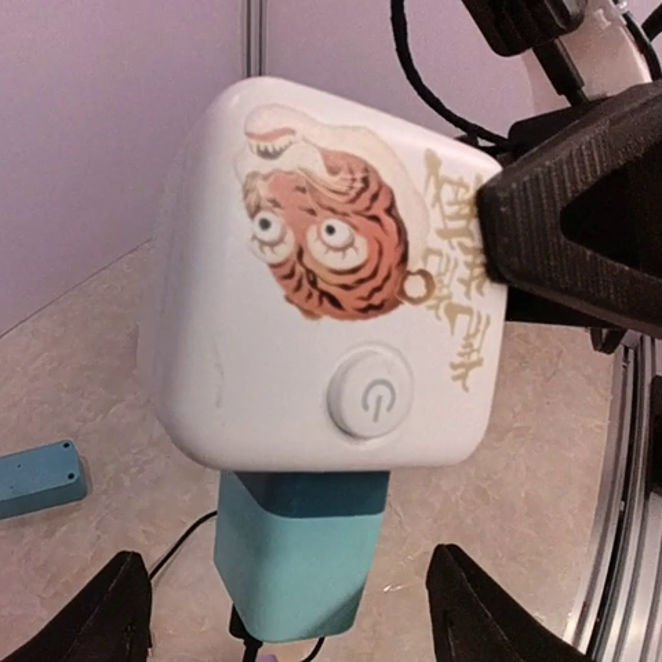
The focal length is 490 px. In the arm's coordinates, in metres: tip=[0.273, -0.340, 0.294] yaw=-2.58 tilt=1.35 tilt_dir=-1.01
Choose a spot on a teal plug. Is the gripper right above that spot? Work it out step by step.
Teal plug: at (301, 559)
Where the gripper would land: (287, 573)
Gap right in the image ≈ 0.002 m
Gap up in the image ≈ -0.002 m
Image right, in the arm's axes = (cos(yaw), sin(yaw)) = (cos(-2.58), sin(-2.58)) = (-0.846, -0.533)
Image up, in the arm's axes = (-sin(yaw), cos(yaw)) = (0.533, -0.846)
Move = gap right * image right + gap up * image up = 0.002 * (-0.846, -0.533) + (-0.002) * (0.533, -0.846) = (-0.003, 0.001) m
New position = tip + move = (0.273, -0.340) + (-0.003, 0.001) = (0.270, -0.339) m
Distance to move = sqrt((-0.003)^2 + 0.001^2) = 0.003 m
Lined up (within 0.02 m)? 0.003 < 0.02, so yes
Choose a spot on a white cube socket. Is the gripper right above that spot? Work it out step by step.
White cube socket: at (322, 276)
Where the gripper would land: (287, 573)
Gap right in the image ≈ 0.004 m
Gap up in the image ≈ 0.013 m
Image right, in the arm's axes = (cos(yaw), sin(yaw)) = (cos(-2.58), sin(-2.58)) = (-0.846, -0.533)
Image up, in the arm's axes = (-sin(yaw), cos(yaw)) = (0.533, -0.846)
Move = gap right * image right + gap up * image up = 0.004 * (-0.846, -0.533) + 0.013 * (0.533, -0.846) = (0.004, -0.013) m
New position = tip + move = (0.273, -0.340) + (0.004, -0.013) = (0.277, -0.353) m
Distance to move = sqrt(0.004^2 + (-0.013)^2) = 0.014 m
Lined up (within 0.02 m)? 0.014 < 0.02, so yes
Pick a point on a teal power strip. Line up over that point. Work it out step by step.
Teal power strip: at (6, 483)
Where the gripper would land: (287, 573)
Gap right in the image ≈ -0.242 m
Gap up in the image ≈ 0.167 m
Image right, in the arm's axes = (cos(yaw), sin(yaw)) = (cos(-2.58), sin(-2.58)) = (-0.846, -0.533)
Image up, in the arm's axes = (-sin(yaw), cos(yaw)) = (0.533, -0.846)
Move = gap right * image right + gap up * image up = -0.242 * (-0.846, -0.533) + 0.167 * (0.533, -0.846) = (0.294, -0.012) m
New position = tip + move = (0.273, -0.340) + (0.294, -0.012) = (0.567, -0.352) m
Distance to move = sqrt(0.294^2 + (-0.012)^2) = 0.294 m
Lined up already (within 0.02 m)? 0.294 >= 0.02, so no
